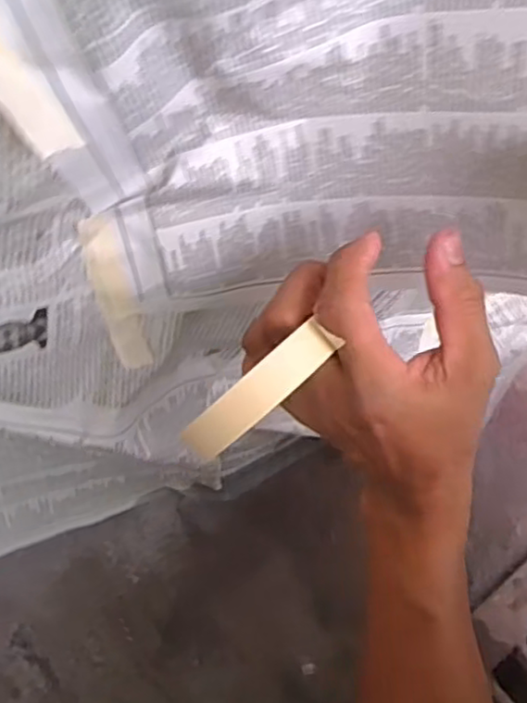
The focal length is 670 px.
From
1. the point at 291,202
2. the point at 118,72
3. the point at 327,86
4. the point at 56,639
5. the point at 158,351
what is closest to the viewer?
the point at 118,72

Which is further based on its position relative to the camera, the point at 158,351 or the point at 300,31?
the point at 158,351

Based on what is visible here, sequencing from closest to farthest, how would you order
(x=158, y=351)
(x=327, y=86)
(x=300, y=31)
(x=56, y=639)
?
(x=300, y=31) < (x=327, y=86) < (x=158, y=351) < (x=56, y=639)

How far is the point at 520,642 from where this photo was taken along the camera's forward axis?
0.643 metres

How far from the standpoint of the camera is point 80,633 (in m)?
0.636

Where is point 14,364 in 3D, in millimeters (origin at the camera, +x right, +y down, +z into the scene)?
(-135, 8, 362)

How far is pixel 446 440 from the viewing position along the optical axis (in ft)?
1.063

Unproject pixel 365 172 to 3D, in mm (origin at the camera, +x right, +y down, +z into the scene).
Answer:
(52, -90, 345)

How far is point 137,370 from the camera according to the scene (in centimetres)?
39.9

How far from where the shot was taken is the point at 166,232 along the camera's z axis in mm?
353

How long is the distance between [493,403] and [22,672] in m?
0.562

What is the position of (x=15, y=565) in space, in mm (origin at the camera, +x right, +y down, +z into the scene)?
(-248, 215, 658)

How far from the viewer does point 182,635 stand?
0.652 meters

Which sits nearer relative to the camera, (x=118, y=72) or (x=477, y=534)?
(x=118, y=72)

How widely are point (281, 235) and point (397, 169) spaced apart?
0.071 meters

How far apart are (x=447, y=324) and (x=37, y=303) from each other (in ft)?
0.664

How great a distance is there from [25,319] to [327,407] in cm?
15.9

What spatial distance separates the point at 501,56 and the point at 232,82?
0.114 m

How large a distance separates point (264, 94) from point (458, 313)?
0.134m

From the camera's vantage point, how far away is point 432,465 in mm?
325

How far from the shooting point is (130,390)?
1.332 ft

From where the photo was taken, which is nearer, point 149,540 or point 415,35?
point 415,35

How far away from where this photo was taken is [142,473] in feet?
2.223
